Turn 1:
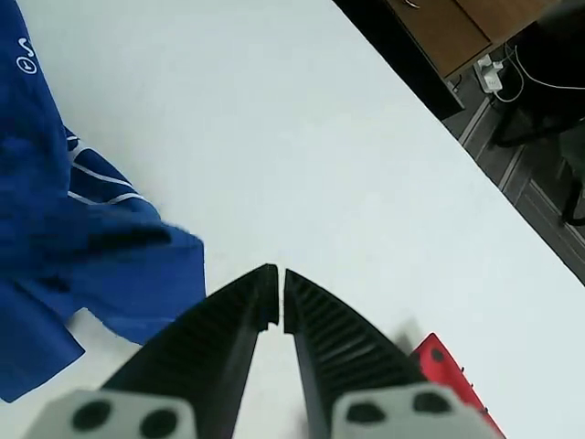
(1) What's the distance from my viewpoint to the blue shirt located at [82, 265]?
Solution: About 247 mm
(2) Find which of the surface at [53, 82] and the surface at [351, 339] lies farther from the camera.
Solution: The surface at [53, 82]
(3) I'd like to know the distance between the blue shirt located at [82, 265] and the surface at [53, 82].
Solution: About 144 mm
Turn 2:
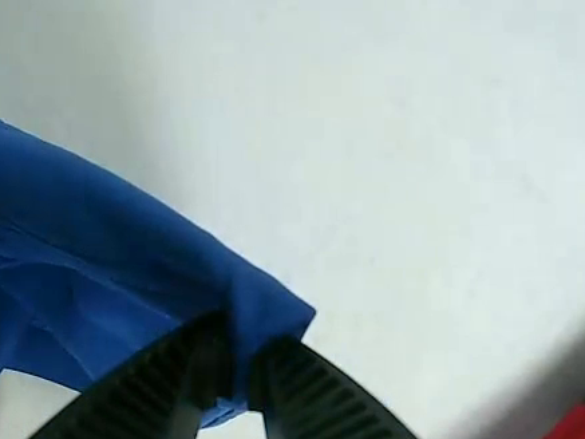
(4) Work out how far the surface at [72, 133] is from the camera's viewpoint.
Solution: About 232 mm
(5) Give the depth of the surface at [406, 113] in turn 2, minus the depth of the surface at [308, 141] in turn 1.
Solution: -114 mm
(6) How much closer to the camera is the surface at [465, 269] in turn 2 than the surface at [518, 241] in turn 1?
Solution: 182 mm
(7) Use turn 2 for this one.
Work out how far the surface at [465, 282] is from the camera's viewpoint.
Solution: About 265 mm
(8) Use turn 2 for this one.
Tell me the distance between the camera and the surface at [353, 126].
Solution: About 254 mm
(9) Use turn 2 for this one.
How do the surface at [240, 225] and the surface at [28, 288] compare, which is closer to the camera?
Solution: The surface at [28, 288]
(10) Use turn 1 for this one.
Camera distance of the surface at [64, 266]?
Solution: About 249 mm
